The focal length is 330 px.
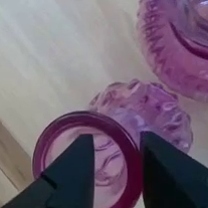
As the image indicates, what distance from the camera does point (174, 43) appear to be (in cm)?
10.3

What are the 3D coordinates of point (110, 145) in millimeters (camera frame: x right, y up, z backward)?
(2, -14, -114)

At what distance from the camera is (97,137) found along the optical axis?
11.4cm

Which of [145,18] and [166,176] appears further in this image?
[145,18]

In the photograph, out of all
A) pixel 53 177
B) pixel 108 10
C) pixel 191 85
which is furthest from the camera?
pixel 108 10

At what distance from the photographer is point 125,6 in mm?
210

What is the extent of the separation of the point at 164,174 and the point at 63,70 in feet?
0.509

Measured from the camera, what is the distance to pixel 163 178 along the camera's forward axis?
0.266 feet

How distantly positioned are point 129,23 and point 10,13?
0.292 feet

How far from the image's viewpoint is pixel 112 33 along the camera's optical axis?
0.700ft

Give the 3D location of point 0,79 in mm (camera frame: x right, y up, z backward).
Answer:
(-77, 18, -239)

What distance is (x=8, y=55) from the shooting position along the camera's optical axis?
23.6 cm

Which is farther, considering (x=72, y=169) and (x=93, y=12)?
(x=93, y=12)

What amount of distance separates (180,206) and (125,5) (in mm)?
163

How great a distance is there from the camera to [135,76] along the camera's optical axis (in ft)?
0.692

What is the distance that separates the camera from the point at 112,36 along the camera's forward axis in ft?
0.700

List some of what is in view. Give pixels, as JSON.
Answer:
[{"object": "small pink vase", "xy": [154, 110]}]

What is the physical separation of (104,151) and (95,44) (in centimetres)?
11.8
